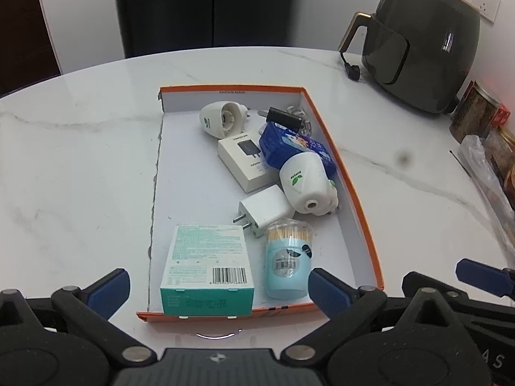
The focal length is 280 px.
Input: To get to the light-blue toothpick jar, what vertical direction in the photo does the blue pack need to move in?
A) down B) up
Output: A
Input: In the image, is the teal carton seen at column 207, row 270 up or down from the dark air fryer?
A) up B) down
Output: B
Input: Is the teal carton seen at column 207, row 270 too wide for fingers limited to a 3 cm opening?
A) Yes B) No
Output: A
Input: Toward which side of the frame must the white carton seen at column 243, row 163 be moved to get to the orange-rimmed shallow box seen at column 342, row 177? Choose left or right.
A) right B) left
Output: A
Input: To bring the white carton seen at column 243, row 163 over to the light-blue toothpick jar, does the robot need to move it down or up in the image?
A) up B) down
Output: B
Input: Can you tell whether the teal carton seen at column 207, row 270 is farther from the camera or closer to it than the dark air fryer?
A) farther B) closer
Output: B
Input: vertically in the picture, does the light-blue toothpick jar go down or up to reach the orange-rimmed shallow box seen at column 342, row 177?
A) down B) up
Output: B
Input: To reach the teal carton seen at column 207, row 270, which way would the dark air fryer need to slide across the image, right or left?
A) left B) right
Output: A
